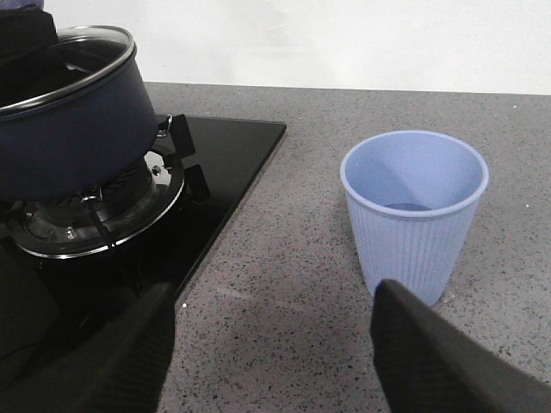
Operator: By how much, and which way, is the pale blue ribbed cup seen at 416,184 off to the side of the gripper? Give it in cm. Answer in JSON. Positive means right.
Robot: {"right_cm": 9.8}
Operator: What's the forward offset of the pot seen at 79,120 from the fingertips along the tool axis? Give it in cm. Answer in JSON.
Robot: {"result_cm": 22.0}
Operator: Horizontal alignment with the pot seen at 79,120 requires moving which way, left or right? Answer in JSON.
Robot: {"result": "left"}
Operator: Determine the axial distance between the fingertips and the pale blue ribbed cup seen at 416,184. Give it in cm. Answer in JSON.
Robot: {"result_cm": 18.0}
